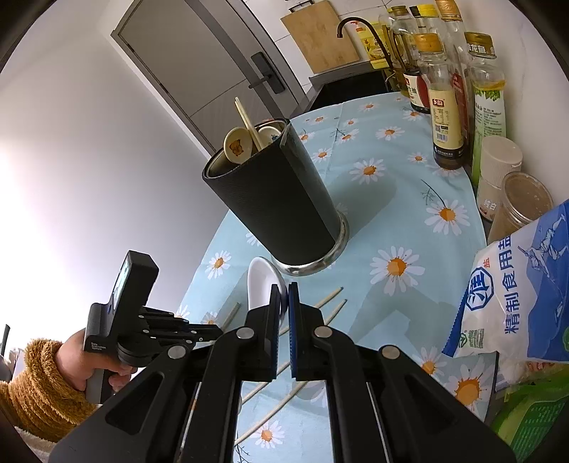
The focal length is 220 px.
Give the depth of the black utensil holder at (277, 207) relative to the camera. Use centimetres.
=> 20.7 centimetres
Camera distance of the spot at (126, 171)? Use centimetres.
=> 109.8 centimetres
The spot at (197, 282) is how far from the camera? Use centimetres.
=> 38.0 centimetres
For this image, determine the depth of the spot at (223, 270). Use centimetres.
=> 36.3 centimetres
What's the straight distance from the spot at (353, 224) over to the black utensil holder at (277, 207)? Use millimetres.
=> 128 millimetres
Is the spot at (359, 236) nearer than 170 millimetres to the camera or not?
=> nope
